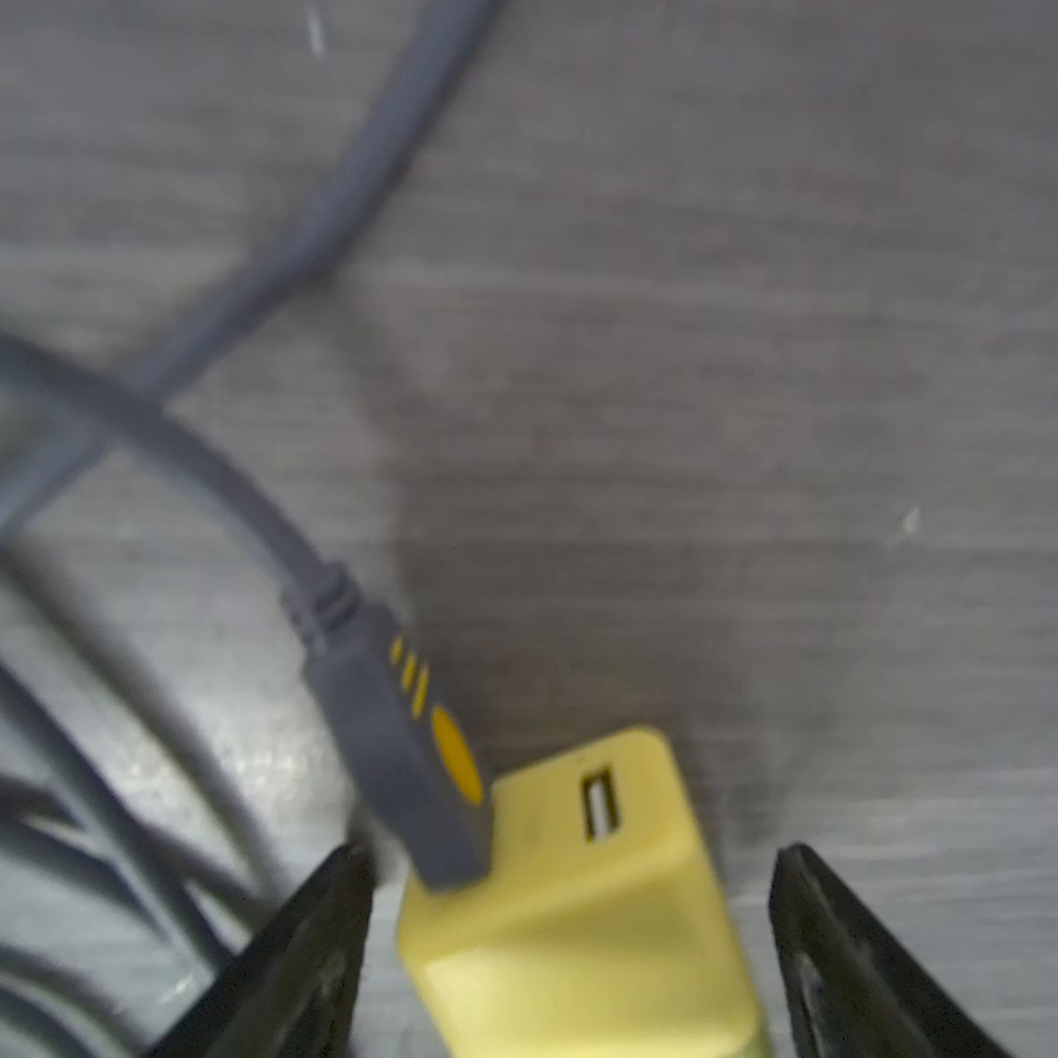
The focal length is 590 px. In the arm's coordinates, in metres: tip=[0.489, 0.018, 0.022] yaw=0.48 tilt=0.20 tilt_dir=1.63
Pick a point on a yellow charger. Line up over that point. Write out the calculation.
Yellow charger: at (581, 957)
Spot straight below the gripper: (586, 872)
Error right in the image ≈ -0.002 m
Error up in the image ≈ 0.005 m, after correcting for the viewing angle (in raw pixels, the point is below the landing spot)
Image right, in the arm's axes = (cos(yaw), sin(yaw)) = (cos(0.48), sin(0.48)) = (0.887, 0.462)
Image up, in the arm's axes = (-sin(yaw), cos(yaw)) = (-0.462, 0.887)
Move = error right × image right + error up × image up = -0.002 × (0.887, 0.462) + 0.005 × (-0.462, 0.887) = (-0.004, 0.004) m
New position = tip + move = (0.489, 0.018) + (-0.004, 0.004) = (0.485, 0.022) m
Distance to move = √((-0.004)² + 0.004²) = 0.006 m
Lined up before moving (within 0.02 m)? 0.006 < 0.02, so yes
